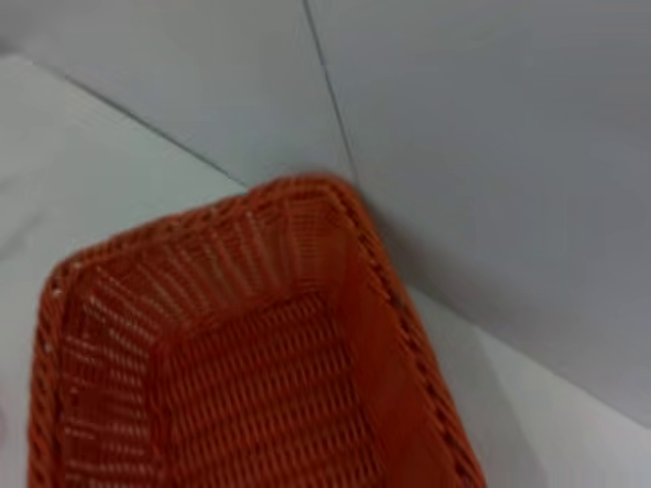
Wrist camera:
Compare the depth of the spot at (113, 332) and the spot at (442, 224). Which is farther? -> The spot at (113, 332)
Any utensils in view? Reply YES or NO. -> NO
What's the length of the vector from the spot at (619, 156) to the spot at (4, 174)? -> Roughly 61.9 cm
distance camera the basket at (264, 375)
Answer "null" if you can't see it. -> Roughly 42.6 cm
